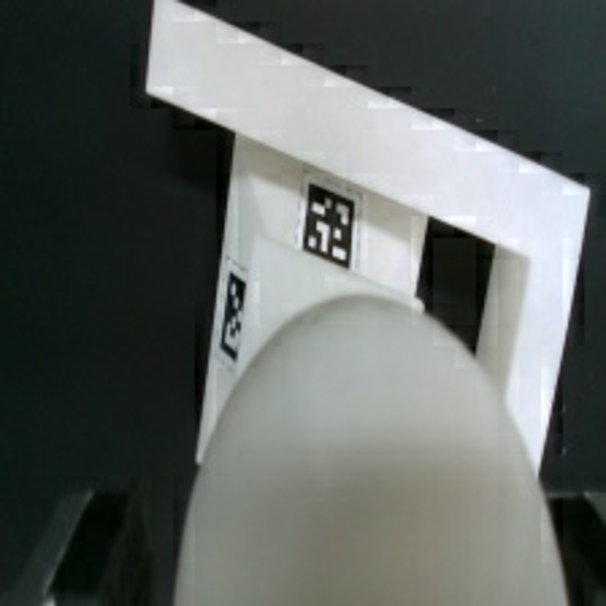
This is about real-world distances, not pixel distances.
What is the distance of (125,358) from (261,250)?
99 millimetres

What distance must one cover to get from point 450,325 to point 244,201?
10.1 centimetres

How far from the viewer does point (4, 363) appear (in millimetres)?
195

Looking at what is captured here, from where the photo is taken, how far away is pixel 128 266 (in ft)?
0.630

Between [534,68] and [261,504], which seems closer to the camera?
[261,504]

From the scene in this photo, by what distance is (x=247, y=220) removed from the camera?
17.5 centimetres

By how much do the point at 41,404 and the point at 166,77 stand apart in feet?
0.361

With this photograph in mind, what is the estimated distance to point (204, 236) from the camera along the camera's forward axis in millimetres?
192

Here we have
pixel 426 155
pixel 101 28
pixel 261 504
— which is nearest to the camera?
pixel 261 504

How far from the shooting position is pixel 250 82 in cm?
15.5

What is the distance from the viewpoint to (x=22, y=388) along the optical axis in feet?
0.643

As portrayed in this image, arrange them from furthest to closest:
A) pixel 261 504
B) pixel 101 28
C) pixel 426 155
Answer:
pixel 101 28 > pixel 426 155 > pixel 261 504

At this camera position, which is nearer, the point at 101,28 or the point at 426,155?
the point at 426,155

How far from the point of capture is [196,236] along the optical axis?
192 mm

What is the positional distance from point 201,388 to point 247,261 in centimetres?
4.7

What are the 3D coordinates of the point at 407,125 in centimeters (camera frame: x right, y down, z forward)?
(3.7, -3.6, 16.0)

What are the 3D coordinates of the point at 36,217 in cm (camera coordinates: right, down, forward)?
(-11.9, -2.0, 18.8)

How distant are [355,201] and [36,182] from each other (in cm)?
13.9

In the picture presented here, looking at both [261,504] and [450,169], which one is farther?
[450,169]

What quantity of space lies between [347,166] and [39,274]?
0.140 meters

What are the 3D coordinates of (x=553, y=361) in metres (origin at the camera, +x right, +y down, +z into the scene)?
(0.098, 0.014, 0.172)

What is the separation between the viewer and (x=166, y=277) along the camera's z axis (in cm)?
19.3

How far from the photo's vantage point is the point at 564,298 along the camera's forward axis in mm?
169
